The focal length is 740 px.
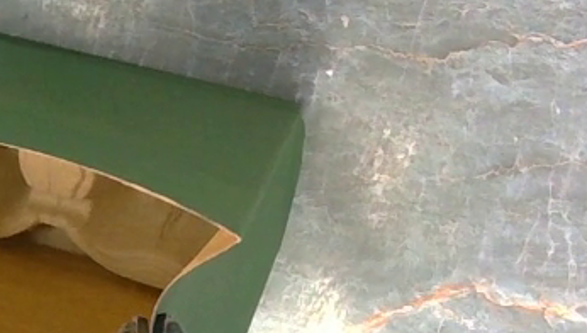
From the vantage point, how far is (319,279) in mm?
386

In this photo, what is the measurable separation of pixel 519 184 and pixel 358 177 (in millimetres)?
75

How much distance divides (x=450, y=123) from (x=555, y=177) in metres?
0.055

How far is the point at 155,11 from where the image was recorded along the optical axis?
0.369 meters

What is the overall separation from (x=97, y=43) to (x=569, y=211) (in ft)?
0.801

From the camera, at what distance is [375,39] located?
0.368 m

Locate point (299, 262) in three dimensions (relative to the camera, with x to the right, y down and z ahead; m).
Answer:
(0.002, 0.050, 0.385)

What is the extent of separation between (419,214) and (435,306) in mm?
49

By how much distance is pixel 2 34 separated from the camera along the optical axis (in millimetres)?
370

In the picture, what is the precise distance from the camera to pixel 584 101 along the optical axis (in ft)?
1.209

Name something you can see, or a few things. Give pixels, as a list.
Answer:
- bag [90,124]

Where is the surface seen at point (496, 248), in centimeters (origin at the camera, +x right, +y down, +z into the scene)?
(9.7, 4.2, 38.0)

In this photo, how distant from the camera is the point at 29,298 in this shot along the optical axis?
308 mm

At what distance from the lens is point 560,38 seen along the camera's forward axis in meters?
0.365

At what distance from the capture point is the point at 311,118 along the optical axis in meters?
0.374

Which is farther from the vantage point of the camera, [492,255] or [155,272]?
[492,255]
